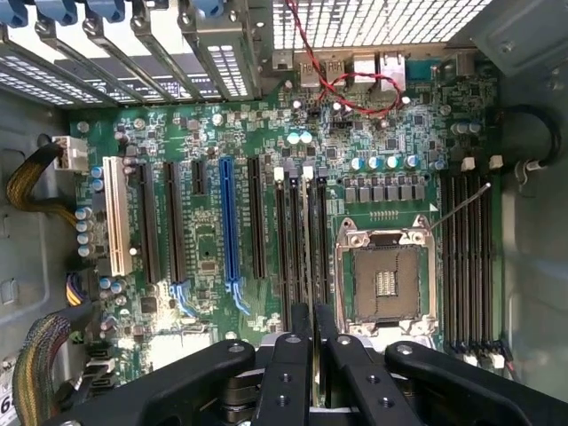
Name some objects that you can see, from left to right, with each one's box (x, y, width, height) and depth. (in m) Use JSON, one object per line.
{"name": "metal expansion slot bracket", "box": [35, 12, 111, 91], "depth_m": 0.150}
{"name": "green motherboard", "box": [70, 60, 431, 323], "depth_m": 0.267}
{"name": "metal expansion slot bracket", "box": [83, 5, 94, 97], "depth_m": 0.150}
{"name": "white PCI slot", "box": [103, 157, 30, 119], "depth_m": 0.250}
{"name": "metal expansion slot bracket", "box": [130, 0, 72, 99], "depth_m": 0.150}
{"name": "black RAM slot", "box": [138, 162, 25, 122], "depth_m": 0.258}
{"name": "black PCIe slot", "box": [163, 162, 24, 120], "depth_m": 0.259}
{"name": "metal expansion slot bracket", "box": [178, 0, 82, 100], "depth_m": 0.164}
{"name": "black RAM slot", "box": [191, 160, 16, 35], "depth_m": 0.256}
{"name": "blue PCIe slot", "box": [219, 157, 30, 158], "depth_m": 0.254}
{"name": "black PCIe slot", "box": [248, 156, 18, 123], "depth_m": 0.256}
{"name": "black PCIe slot", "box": [275, 183, 17, 148], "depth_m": 0.262}
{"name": "black PCIe slot", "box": [288, 178, 16, 125], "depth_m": 0.264}
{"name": "black PCIe slot", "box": [317, 178, 12, 126], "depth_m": 0.254}
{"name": "black RAM slot", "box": [440, 172, 17, 176], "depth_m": 0.270}
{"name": "black PCIe slot", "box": [468, 174, 14, 169], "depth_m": 0.261}
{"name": "black PCIe slot", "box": [480, 193, 13, 150], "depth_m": 0.265}
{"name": "black cable", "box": [502, 104, 60, 64], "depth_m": 0.217}

